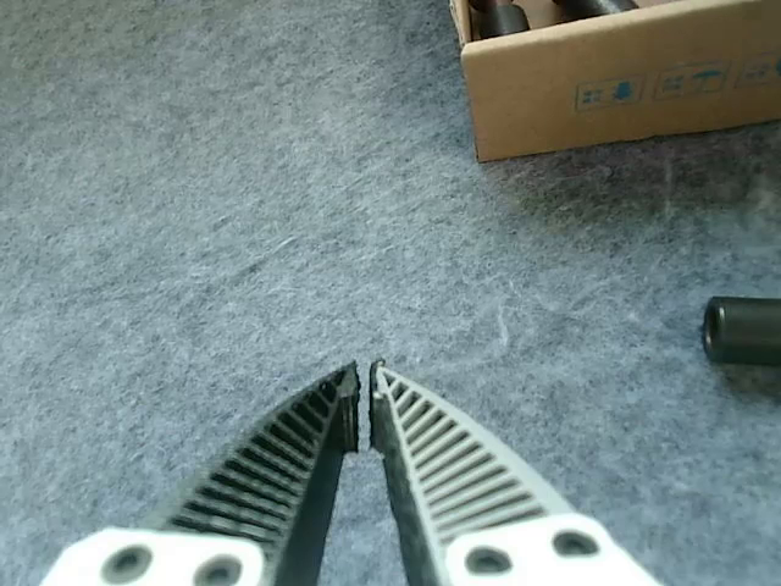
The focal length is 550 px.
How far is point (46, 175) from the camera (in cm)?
25.9
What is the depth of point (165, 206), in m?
0.23
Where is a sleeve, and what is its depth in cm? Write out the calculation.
Location: (743, 330)
Edges: (741, 297), (741, 364)
Size in the image = 364 - 297 = 67 px
Actual size ~ 1.7 cm
Depth = focal length * actual size / size in the image = 550 * 1.7 / 67 = 14.0 cm
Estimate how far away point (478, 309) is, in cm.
17.6
